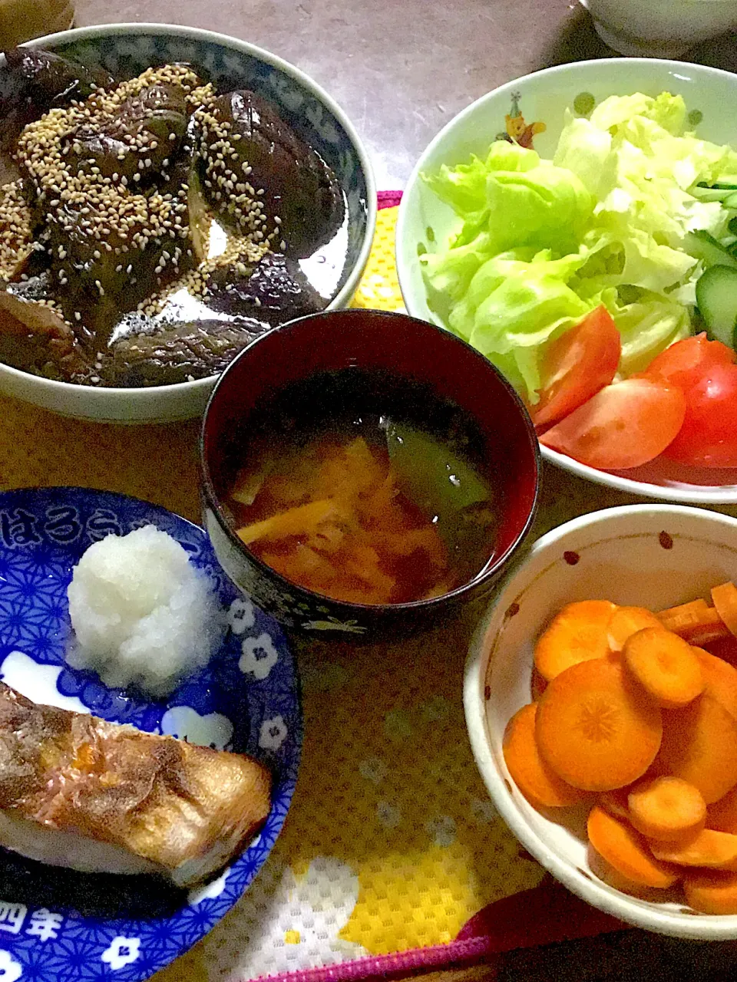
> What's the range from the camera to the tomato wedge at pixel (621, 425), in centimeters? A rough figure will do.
45 centimeters
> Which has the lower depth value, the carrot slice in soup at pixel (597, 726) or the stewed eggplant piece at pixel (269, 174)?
The carrot slice in soup
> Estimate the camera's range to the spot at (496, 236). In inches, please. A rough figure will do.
20 inches
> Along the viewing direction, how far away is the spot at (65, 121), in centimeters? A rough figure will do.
49 centimeters
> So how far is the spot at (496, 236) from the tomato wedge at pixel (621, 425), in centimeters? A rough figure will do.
11 centimeters
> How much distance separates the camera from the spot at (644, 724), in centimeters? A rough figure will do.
38 centimeters
